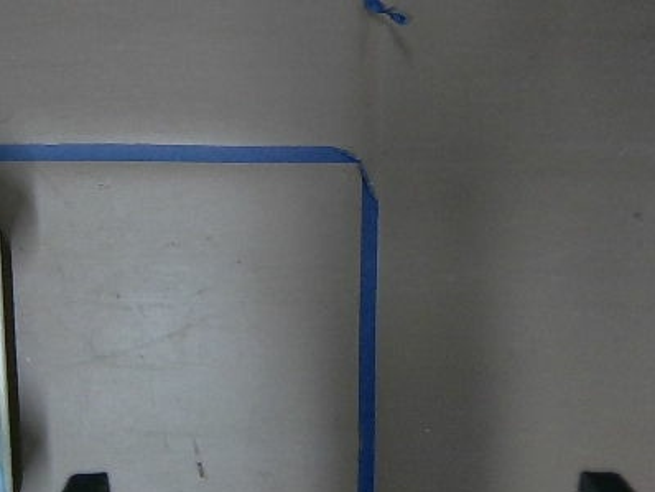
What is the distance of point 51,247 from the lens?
0.450 m

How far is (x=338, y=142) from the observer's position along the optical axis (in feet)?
1.468

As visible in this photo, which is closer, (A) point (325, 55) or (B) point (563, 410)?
(A) point (325, 55)

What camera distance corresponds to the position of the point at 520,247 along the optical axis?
46.2cm

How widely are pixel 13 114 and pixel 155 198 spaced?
9.6 centimetres

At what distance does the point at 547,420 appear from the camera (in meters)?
0.478

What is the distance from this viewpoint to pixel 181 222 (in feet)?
1.477

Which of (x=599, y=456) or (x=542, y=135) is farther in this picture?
(x=599, y=456)

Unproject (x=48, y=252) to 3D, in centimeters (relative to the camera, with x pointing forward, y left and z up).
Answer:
(45.0, 16.7, -0.4)

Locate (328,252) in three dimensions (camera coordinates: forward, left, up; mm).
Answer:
(457, 0, -4)

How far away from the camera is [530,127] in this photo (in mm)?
451

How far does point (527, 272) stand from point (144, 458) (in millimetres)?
259

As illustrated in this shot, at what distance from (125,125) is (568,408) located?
0.317 m

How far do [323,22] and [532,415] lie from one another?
0.268m

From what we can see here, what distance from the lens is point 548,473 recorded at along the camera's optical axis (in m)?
0.483

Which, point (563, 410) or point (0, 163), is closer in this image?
point (0, 163)

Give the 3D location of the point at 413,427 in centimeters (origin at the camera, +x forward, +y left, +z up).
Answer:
(47.5, -5.3, -11.1)

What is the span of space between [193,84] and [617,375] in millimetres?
310

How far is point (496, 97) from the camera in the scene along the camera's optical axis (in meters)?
0.448

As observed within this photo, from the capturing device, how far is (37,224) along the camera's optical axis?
0.447 meters

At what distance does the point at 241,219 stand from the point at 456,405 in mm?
174
